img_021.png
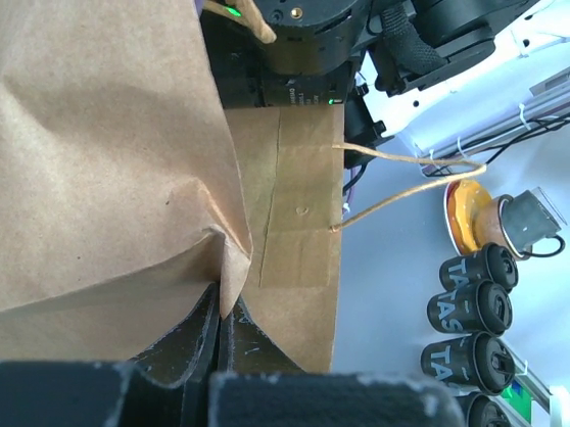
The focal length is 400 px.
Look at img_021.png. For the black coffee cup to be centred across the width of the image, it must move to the left.
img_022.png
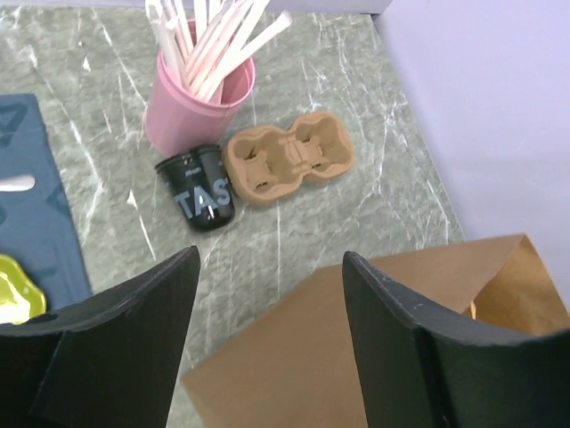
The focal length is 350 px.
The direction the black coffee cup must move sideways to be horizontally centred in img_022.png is right.
